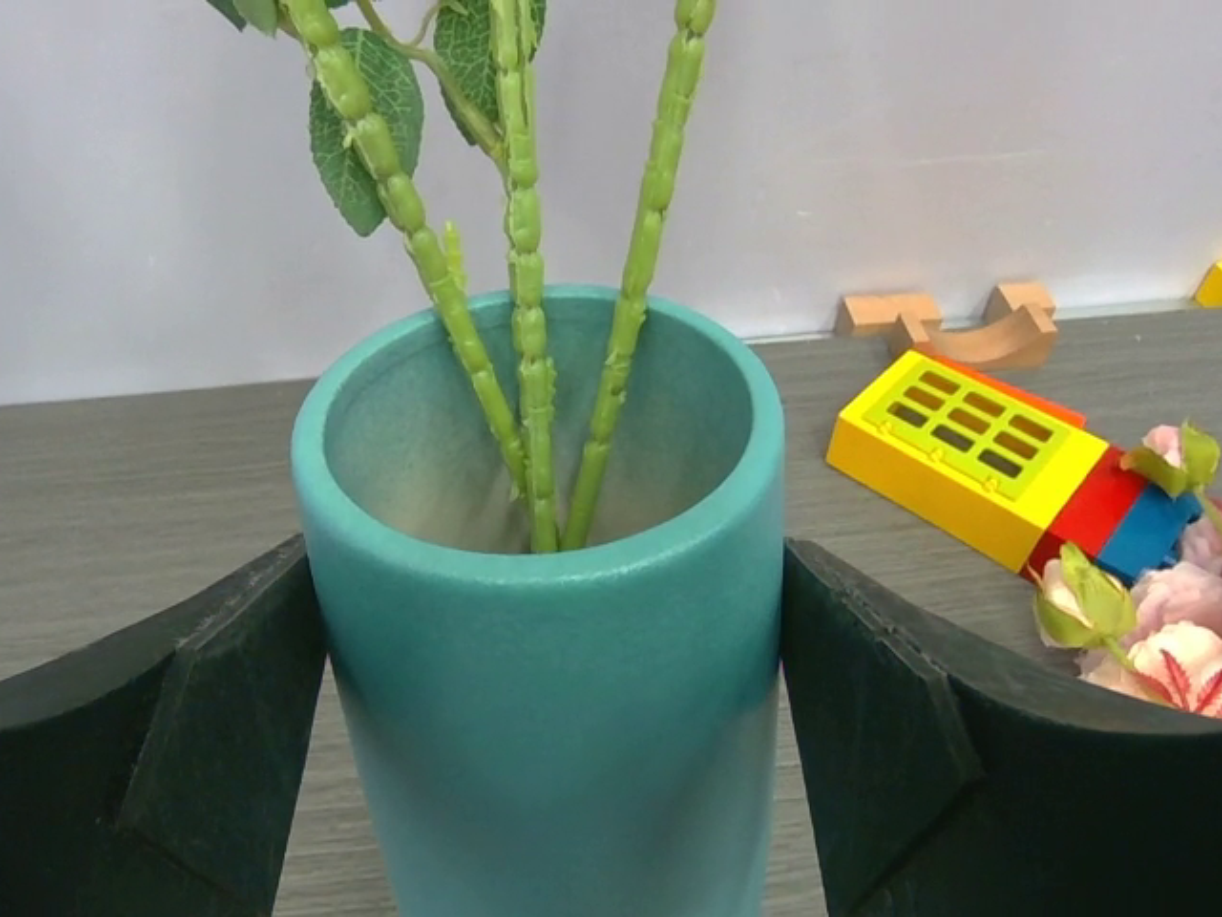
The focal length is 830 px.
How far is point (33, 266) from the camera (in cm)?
41.7
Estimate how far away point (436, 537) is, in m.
0.148
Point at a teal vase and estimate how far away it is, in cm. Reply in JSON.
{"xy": [558, 682], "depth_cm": 9.6}
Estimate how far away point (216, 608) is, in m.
0.108
